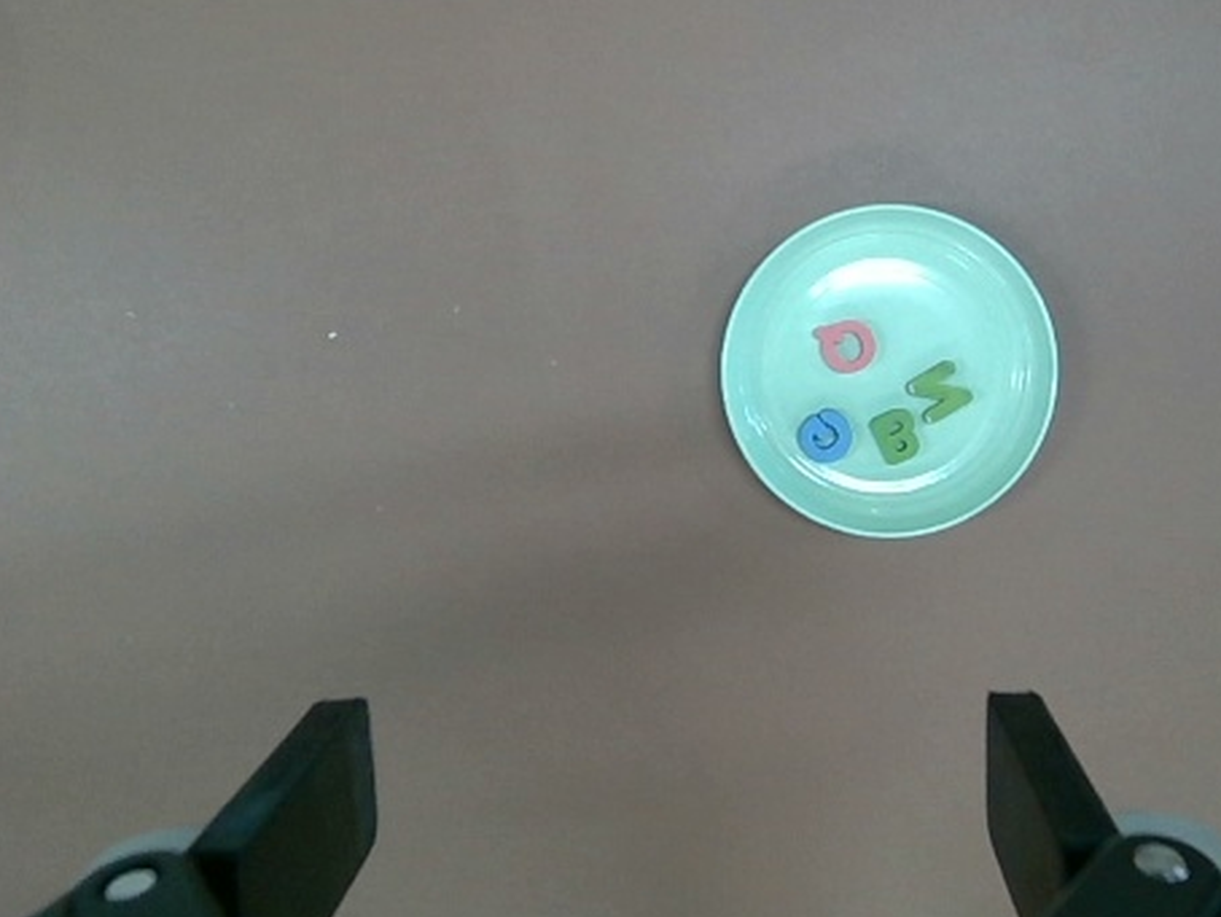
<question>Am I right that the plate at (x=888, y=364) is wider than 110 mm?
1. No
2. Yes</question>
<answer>2. Yes</answer>
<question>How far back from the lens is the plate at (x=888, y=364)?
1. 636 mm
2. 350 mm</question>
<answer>1. 636 mm</answer>
